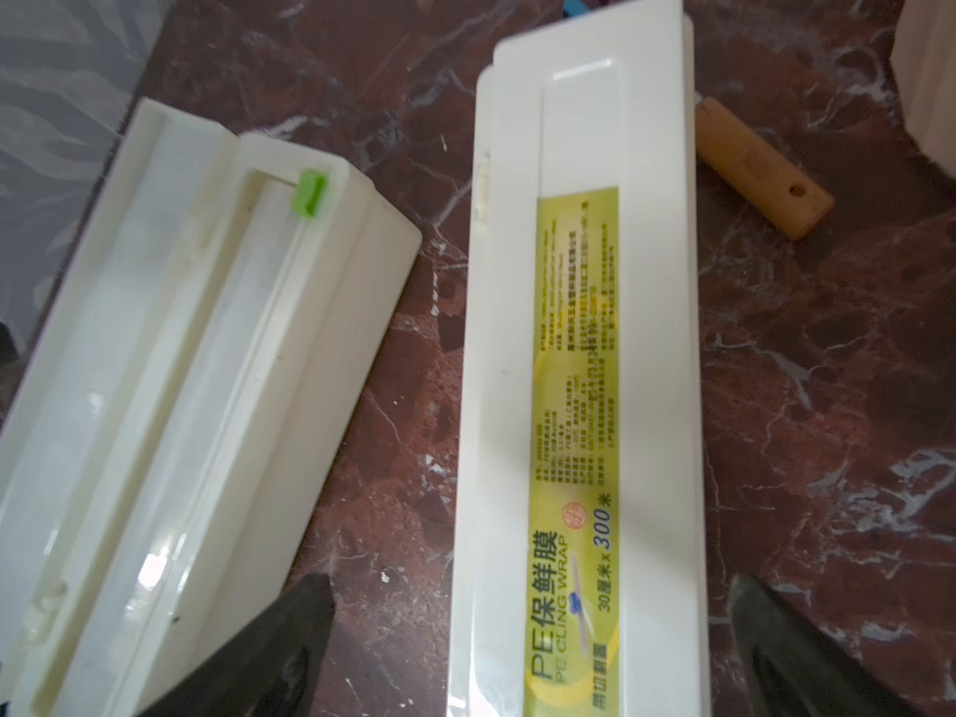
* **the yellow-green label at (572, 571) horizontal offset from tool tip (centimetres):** right 1.4
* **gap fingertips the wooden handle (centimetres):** 20.4
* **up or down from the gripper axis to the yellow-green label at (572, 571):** down
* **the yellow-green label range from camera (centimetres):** 13.0
